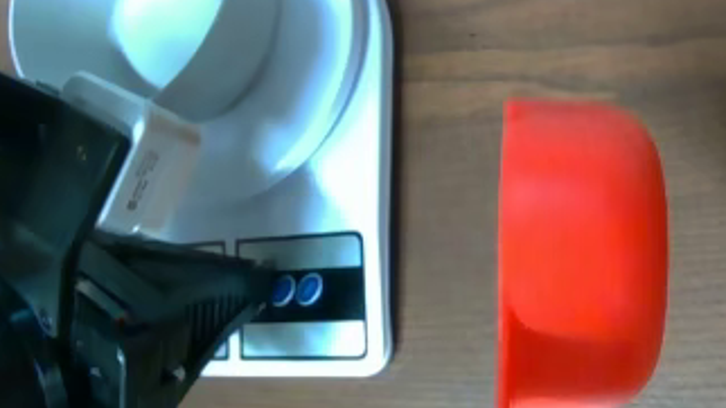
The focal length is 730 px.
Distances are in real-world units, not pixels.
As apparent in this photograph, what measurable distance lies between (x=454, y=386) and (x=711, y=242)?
12.2 centimetres

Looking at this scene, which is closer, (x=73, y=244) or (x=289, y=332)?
(x=73, y=244)

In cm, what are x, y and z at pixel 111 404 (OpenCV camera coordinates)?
(-7.9, 6.5, 24.6)

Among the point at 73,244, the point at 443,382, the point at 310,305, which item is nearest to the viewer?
the point at 73,244

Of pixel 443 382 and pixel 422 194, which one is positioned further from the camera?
pixel 422 194

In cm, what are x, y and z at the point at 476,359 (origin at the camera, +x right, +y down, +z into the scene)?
(4.9, 6.6, 30.5)

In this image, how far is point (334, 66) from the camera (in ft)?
1.077

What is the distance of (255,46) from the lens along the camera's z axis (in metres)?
0.329

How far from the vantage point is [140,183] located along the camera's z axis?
0.792ft

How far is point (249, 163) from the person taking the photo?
0.342 m

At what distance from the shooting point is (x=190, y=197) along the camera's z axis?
14.01 inches

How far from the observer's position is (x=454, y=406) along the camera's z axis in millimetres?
305

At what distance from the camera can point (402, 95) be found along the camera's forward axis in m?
0.351

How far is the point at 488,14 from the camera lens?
33.7 centimetres

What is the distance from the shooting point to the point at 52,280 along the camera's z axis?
0.797 feet

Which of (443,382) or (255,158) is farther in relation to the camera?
(255,158)

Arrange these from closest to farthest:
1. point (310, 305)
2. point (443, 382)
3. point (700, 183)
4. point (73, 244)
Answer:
point (73, 244), point (700, 183), point (443, 382), point (310, 305)

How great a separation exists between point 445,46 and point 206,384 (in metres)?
0.200

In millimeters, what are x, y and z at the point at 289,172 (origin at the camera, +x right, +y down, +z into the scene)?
(-31, -13, 338)

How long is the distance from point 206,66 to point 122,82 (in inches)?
3.31

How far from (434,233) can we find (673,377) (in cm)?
12.1

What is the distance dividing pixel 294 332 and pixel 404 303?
0.051m

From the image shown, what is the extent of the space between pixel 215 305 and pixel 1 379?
0.277 feet
